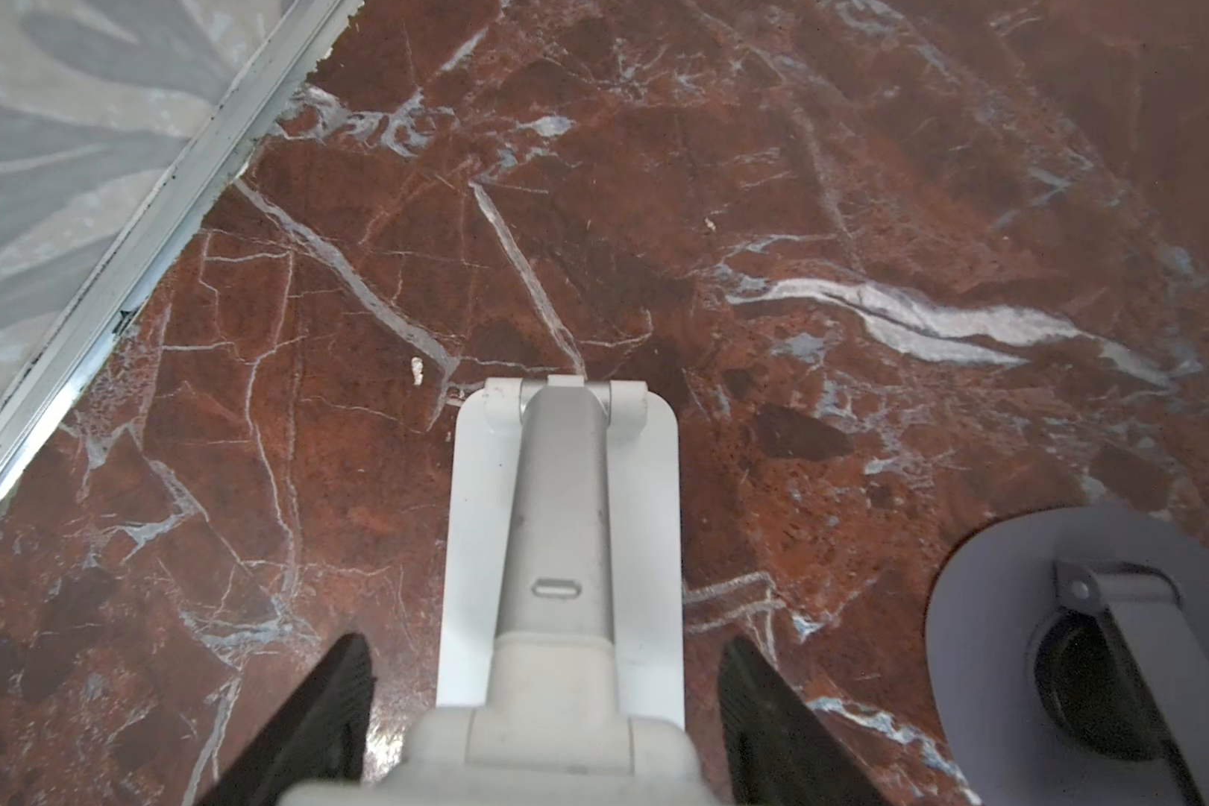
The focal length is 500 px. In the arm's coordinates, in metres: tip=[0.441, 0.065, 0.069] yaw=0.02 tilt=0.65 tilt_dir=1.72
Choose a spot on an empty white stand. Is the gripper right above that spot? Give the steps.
Empty white stand: at (559, 493)
Spot straight below the gripper: (548, 672)
Gap right in the image ≈ 0.002 m
Gap up in the image ≈ 0.030 m
Image right, in the arm's axes = (cos(yaw), sin(yaw)) = (cos(0.02), sin(0.02)) = (1.000, 0.020)
Image up, in the arm's axes = (-sin(yaw), cos(yaw)) = (-0.020, 1.000)
Move = gap right × image right + gap up × image up = 0.002 × (1.000, 0.020) + 0.030 × (-0.020, 1.000) = (0.001, 0.030) m
Target = tip + move = (0.441, 0.065) + (0.001, 0.030) = (0.442, 0.095) m
Length of the move = √(0.001² + 0.030²) = 0.030 m
Lined up (within 0.02 m)? 0.030 ≥ 0.02, so no
